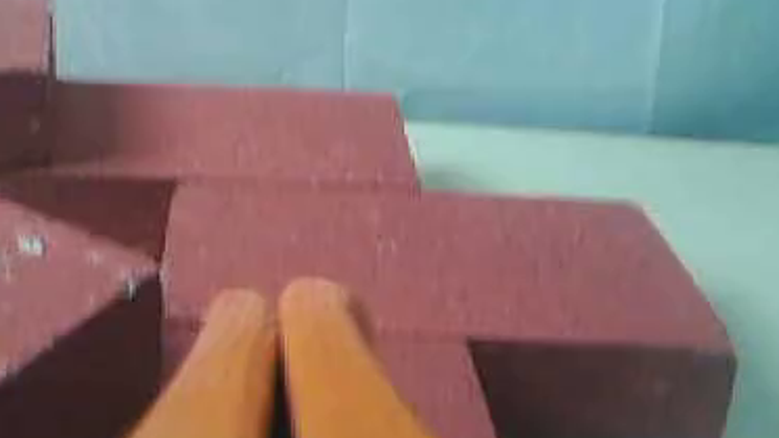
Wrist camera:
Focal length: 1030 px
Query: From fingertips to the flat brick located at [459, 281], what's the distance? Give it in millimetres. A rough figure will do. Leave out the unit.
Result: 323
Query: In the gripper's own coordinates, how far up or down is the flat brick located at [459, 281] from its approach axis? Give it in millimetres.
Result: 153 down
